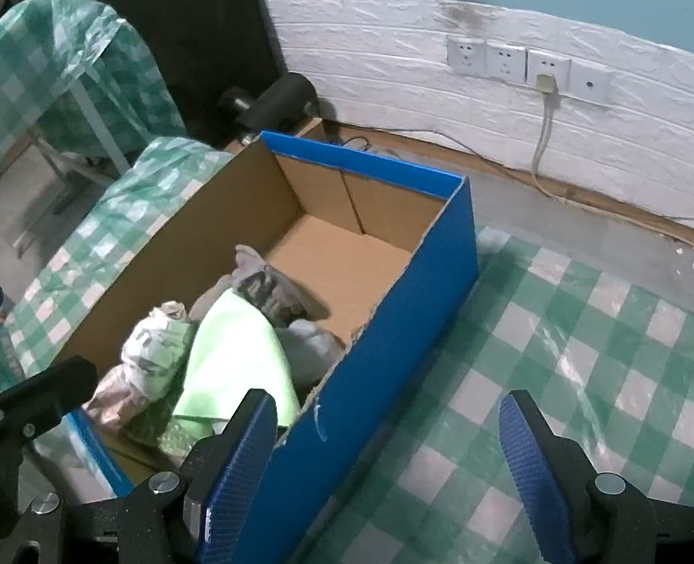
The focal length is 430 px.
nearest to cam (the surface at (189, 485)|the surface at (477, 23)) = the surface at (189, 485)
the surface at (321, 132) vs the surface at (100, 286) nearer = the surface at (100, 286)
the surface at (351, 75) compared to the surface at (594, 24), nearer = the surface at (594, 24)
